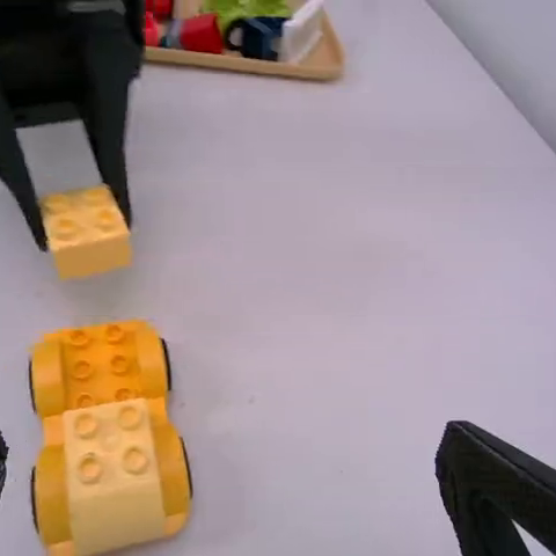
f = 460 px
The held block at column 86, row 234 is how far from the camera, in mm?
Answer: 183 mm
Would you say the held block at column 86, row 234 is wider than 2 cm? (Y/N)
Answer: Y
